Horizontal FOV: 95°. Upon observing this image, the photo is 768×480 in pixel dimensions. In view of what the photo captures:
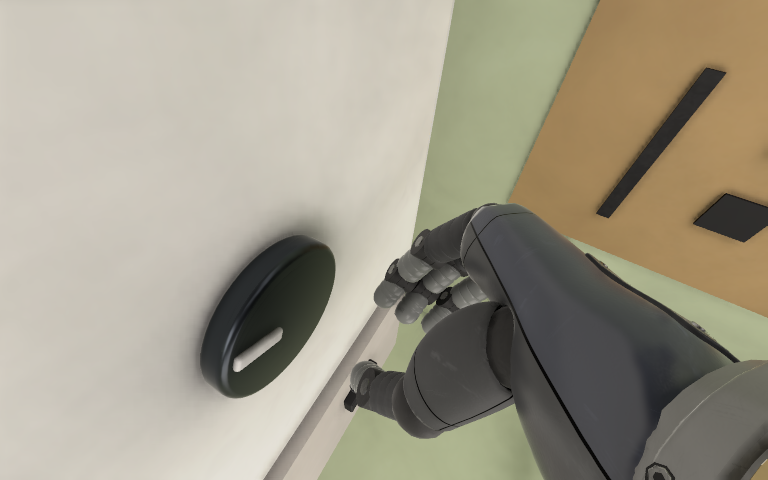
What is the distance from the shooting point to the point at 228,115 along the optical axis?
0.115m

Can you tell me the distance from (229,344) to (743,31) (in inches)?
43.78

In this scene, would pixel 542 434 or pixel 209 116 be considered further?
pixel 209 116

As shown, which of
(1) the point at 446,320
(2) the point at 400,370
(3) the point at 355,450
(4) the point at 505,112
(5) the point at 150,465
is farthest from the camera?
(2) the point at 400,370

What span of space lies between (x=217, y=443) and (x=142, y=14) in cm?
21.7

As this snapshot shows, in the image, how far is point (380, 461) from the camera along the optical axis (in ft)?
5.678

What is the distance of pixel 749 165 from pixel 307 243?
3.943ft

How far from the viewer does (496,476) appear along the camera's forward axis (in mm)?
1715

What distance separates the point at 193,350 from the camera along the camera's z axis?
151mm

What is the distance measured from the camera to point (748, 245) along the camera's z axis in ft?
3.320

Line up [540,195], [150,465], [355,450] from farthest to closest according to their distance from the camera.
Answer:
[355,450] > [540,195] > [150,465]

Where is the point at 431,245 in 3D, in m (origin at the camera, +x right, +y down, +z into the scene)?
(0.023, 0.003, 0.168)

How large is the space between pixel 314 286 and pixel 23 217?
130 millimetres

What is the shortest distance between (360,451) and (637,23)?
1937 mm

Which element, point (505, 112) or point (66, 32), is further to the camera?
point (505, 112)

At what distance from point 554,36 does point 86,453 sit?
1.135 m

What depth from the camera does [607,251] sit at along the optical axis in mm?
1260

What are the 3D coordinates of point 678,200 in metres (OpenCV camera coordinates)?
(0.852, -0.114, 1.025)

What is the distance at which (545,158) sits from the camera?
1.142 metres

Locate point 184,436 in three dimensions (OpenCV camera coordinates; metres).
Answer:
(-0.097, 0.096, 0.173)

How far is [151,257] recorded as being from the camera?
112 mm

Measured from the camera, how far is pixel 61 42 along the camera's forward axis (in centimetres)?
7.1

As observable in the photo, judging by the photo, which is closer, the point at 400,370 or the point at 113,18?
the point at 113,18
